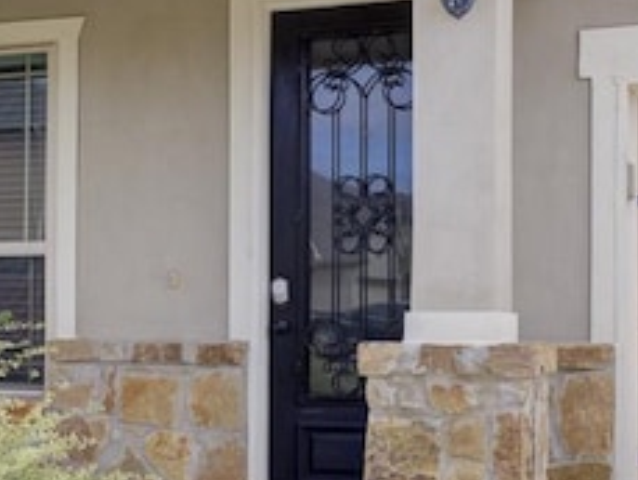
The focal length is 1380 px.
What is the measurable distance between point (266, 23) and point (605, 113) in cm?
155

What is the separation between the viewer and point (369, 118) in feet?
20.4

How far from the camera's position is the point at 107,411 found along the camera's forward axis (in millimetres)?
6316

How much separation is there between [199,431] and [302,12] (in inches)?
76.2

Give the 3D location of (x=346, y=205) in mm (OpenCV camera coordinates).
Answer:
(117, -153, 6195)

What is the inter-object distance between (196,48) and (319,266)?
3.81 ft

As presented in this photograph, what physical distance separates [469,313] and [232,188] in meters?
1.99

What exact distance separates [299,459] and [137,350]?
0.88 metres

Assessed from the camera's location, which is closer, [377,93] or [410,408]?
[410,408]

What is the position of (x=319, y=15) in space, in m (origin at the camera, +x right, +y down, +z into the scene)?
(-0.01, -1.00, 6.29)

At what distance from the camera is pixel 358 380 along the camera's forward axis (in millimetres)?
6156

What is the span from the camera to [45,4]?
6652mm

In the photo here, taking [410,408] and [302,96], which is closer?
[410,408]

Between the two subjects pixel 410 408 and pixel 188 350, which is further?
pixel 188 350

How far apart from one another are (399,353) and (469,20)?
3.64 feet

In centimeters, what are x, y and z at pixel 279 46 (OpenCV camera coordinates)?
(-18, -88, 633)

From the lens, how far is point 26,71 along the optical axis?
6732mm

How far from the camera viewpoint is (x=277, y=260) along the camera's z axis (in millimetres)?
6245

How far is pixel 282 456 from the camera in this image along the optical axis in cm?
623

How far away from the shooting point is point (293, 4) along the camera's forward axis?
6.29 metres

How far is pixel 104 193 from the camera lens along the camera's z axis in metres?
6.50
